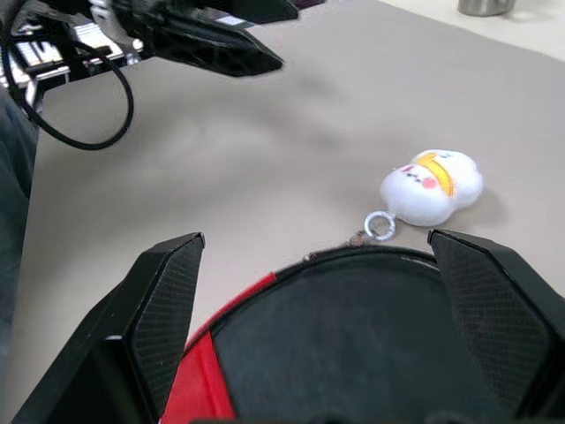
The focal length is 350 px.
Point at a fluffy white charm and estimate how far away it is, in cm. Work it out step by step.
Position in the image: (440, 183)
Endpoints: (366, 229), (473, 161)
Apparent size = √((473 - 366)² + (229 - 161)²) = 127 px
Physical size ≈ 8.7 cm
Distance from the camera = focal length × physical size / apparent size = 350 × 8.7 / 127 = 24.0 cm
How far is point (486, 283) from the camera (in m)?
0.076
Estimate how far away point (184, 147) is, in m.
0.355
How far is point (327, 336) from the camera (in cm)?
20.4
